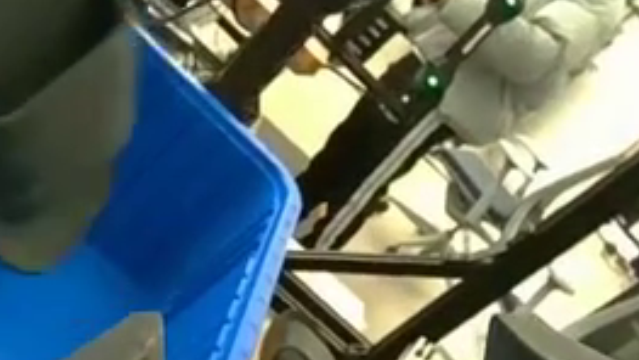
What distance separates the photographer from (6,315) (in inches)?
25.18

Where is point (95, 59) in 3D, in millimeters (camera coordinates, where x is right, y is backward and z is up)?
(-97, -339, 52)

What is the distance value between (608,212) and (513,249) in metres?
0.110

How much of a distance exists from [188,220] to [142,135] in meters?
0.093

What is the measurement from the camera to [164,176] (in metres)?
0.739

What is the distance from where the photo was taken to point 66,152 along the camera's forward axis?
35.1 centimetres

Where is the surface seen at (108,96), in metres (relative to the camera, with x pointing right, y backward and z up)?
(-0.096, -0.353, 0.038)

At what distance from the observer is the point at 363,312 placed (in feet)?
3.585

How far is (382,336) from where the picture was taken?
103.3 cm

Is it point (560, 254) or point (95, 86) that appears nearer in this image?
point (95, 86)

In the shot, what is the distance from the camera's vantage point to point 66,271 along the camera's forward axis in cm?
73.0

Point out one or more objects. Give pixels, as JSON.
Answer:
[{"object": "person", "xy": [557, 6]}]

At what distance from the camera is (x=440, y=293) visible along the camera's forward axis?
3.166 ft

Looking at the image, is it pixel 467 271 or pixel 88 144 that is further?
pixel 467 271

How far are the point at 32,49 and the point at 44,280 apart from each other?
42.0cm

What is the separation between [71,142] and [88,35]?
0.048 meters

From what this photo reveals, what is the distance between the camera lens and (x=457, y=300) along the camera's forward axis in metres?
0.951
